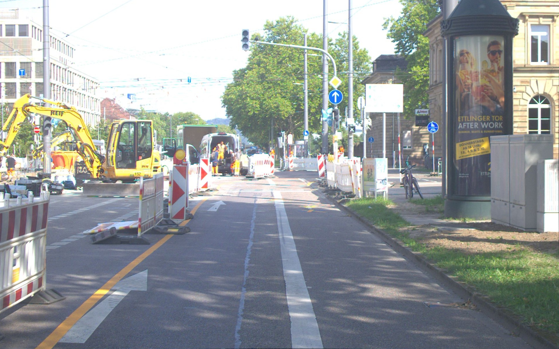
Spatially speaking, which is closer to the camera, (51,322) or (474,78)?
(51,322)

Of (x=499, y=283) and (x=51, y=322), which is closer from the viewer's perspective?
(x=51, y=322)

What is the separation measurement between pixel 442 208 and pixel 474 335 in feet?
51.1

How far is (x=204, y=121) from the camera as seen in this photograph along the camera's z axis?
73.9 meters

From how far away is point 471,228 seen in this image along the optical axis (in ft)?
58.9

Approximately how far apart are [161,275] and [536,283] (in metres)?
4.56

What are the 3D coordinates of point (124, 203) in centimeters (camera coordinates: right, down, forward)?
(-431, 89, 2798)

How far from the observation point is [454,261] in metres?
13.5

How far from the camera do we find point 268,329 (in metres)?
8.85

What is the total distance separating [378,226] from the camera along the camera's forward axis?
2019cm

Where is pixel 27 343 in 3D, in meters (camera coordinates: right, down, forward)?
(-2.01, 1.38, 8.00)

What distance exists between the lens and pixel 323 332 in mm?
8799

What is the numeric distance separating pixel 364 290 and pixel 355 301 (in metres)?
0.74

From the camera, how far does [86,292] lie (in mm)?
10610

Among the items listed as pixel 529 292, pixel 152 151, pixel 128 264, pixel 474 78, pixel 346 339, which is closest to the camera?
pixel 346 339

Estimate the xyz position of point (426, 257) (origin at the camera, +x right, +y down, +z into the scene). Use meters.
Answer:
(2.12, 1.22, 14.21)

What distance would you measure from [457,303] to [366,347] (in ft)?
9.98

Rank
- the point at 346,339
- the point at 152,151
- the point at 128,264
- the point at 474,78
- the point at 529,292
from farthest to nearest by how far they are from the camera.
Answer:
the point at 152,151 → the point at 474,78 → the point at 128,264 → the point at 529,292 → the point at 346,339

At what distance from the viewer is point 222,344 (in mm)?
8226

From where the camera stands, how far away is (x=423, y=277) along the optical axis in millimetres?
13027

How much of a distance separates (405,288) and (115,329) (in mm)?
4325

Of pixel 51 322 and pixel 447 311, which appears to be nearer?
pixel 51 322

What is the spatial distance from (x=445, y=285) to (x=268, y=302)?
2.78m
